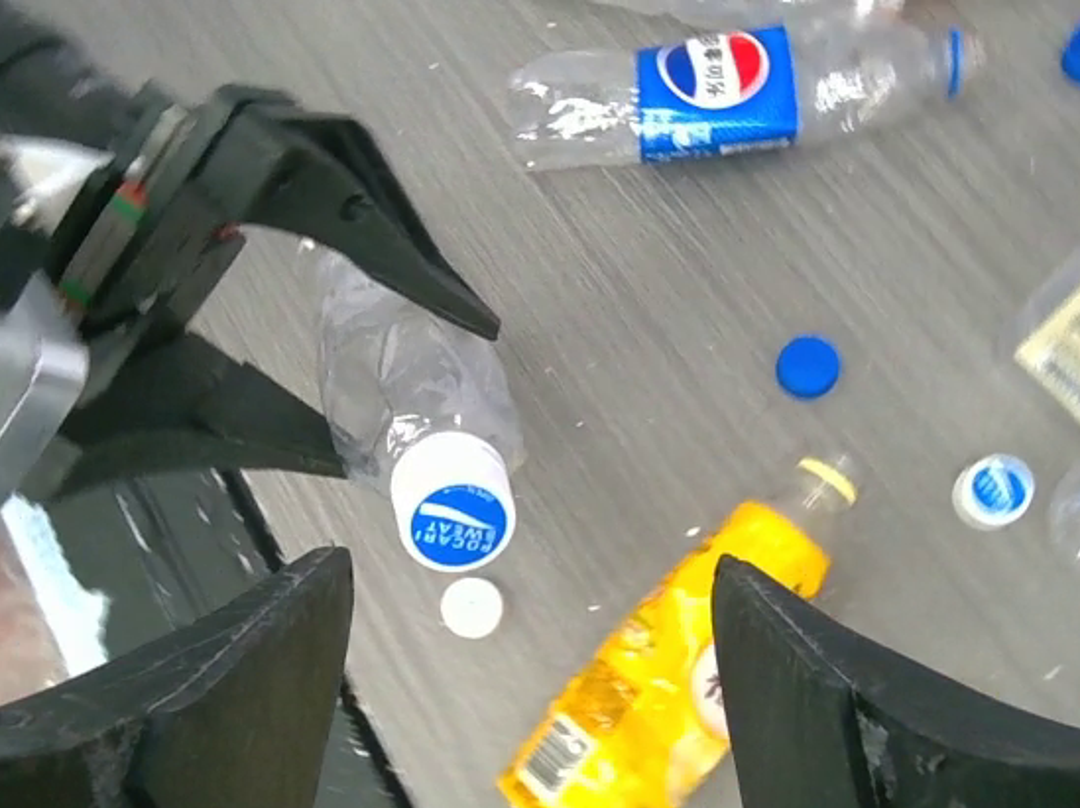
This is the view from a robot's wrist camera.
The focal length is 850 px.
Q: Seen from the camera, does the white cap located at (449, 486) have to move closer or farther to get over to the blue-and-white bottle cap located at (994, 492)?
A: Farther.
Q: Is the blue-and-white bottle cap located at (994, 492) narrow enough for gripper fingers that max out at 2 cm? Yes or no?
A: No.
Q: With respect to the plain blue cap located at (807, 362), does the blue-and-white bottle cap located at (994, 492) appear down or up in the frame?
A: Down.
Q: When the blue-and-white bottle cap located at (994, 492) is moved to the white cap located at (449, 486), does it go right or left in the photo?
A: Left.
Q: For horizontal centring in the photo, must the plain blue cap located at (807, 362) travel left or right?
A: Left.
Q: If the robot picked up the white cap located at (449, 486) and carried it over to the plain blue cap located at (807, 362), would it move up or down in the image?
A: Up.
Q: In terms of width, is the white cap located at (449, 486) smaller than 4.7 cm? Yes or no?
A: Yes.
